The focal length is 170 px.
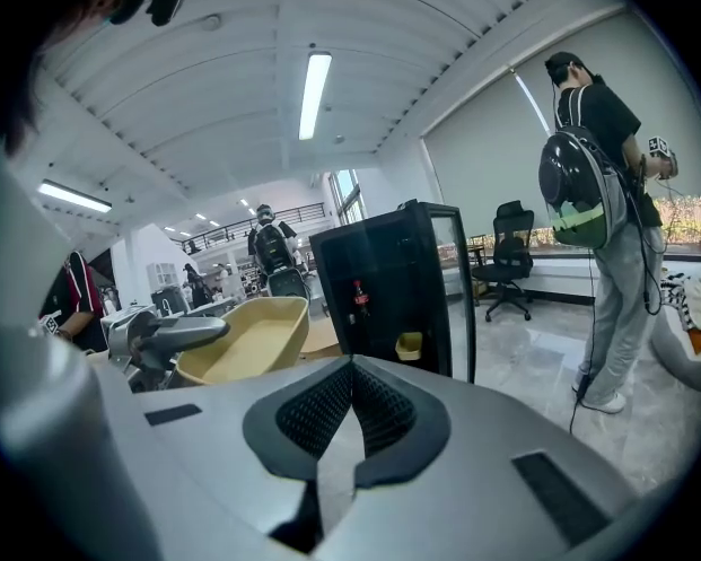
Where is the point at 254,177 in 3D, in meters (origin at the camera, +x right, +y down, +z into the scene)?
(-1.761, -1.859, 2.597)

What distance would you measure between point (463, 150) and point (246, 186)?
354.2cm

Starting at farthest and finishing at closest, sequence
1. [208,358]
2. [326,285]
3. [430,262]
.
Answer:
[326,285]
[430,262]
[208,358]

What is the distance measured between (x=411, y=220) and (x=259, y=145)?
2.715 metres

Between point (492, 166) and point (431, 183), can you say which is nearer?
point (492, 166)

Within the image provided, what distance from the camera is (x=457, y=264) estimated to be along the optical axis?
63.1 cm

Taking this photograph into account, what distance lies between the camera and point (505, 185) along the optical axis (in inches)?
55.16

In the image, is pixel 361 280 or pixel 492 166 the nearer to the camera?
pixel 361 280

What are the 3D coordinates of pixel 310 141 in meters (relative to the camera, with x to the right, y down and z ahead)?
(-0.648, -2.222, 2.246)

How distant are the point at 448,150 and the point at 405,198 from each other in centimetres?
115.4

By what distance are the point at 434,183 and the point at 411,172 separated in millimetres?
538

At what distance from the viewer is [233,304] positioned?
8.993 feet

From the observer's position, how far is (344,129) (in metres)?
2.135

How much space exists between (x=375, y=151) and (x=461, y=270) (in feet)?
11.903

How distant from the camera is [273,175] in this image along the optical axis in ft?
8.824

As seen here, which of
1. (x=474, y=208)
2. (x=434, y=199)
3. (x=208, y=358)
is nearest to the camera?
(x=208, y=358)

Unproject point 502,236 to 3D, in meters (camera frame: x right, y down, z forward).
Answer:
(1.681, -0.478, 1.468)

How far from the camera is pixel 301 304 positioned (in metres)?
0.229

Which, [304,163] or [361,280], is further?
[304,163]

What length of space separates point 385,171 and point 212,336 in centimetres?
383.0

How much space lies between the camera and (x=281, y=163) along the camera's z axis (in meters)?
2.544

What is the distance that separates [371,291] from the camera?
2.317ft

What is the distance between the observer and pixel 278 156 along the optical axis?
232.3 cm
